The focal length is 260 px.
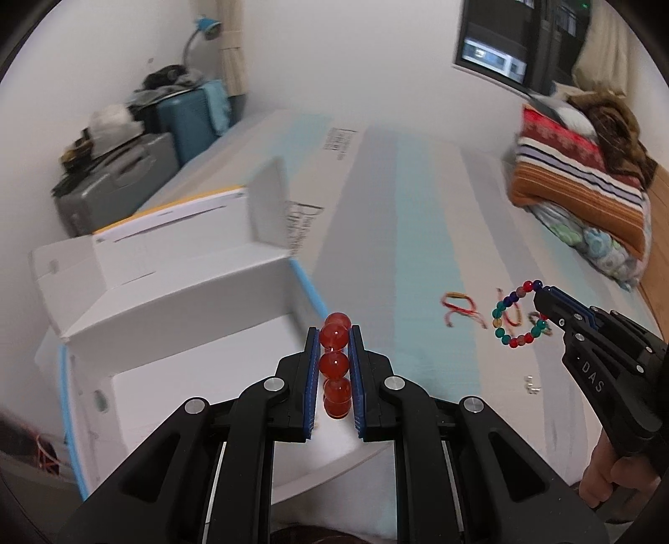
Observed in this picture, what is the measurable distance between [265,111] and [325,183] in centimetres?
71.7

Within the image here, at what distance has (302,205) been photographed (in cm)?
61.3

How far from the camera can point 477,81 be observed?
0.783 meters

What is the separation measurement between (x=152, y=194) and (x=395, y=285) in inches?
32.15

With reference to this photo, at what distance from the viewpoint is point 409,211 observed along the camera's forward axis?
25.32 inches

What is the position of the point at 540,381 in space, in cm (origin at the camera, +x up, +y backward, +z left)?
(-19.2, -32.4, -37.8)

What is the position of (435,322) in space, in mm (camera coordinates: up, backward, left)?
(-79, -402, -171)

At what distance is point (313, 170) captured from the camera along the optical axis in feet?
2.491

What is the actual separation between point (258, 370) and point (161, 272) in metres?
0.278

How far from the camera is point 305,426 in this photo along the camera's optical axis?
64 millimetres

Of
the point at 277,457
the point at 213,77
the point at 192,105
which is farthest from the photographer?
the point at 213,77

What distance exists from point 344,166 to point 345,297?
0.543 m

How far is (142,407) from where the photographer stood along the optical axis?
253mm

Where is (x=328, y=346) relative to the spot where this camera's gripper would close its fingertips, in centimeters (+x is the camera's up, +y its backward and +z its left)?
(0.2, 1.3, 0.2)

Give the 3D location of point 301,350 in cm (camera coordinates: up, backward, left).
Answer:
(-10.5, -35.0, 4.3)

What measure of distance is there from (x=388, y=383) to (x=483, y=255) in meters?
0.597

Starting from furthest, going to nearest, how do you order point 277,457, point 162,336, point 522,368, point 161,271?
point 161,271, point 522,368, point 162,336, point 277,457

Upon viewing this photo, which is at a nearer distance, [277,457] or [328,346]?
[328,346]

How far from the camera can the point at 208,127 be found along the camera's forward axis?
86.4 cm

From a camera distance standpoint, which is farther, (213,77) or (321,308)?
(213,77)

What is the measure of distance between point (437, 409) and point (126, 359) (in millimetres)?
391

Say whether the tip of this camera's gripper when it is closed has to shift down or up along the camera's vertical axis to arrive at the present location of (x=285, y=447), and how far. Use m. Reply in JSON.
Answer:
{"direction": "down", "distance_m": 0.175}

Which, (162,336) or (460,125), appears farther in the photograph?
(460,125)

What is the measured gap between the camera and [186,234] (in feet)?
1.425

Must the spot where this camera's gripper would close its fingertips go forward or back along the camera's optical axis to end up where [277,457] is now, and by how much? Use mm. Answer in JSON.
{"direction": "forward", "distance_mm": 119}

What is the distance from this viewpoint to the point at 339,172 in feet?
2.502

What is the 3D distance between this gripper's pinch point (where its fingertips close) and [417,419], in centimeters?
7.5
